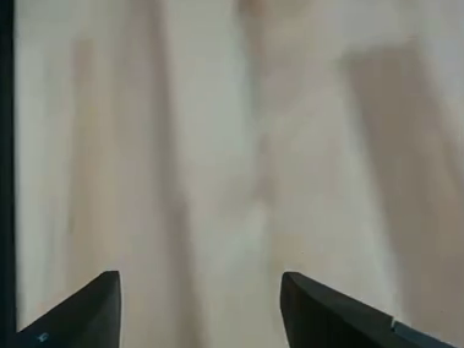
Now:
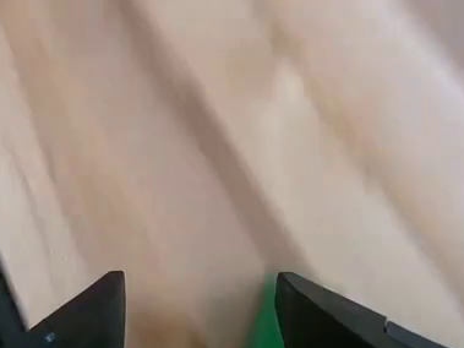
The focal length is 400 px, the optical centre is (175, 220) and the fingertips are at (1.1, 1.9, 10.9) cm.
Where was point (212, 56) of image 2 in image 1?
[209, 183]
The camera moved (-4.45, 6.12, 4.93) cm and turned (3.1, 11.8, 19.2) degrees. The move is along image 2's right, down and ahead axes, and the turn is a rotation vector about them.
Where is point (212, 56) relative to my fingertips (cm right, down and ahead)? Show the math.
Same point in image 1: (209, 183)
Lens distortion: small
Corrected for the turn = (209, 183) rotated by (-3.1, -11.8, -19.2) degrees = (117, 209)
Disparity in y = 209 - 56 = 153 px
Pixels from centre = 209 - 220 = -11 px
Depth = (focal length · move down - pixels from centre · move ahead) / disparity = (400 · 6.12 - (-11) · 4.93) / 153 = (2448 - (-54.23)) / 153 = 2502.23 / 153 = 16.4 cm
Right of the camera = (x - centre x) · depth / focal length = (212 - 175) · 16.4 / 400 = 1.5 cm
Down from the camera = (y - centre y) · depth / focal length = (56 - 220) · 16.4 / 400 = -6.7 cm
Offset = (right, down, depth) - fingertips = (1.5, -6.7, 16.4) - (1.1, 1.9, 10.9) = (0.4, -8.6, 5.5) cm
Between the fingers? no
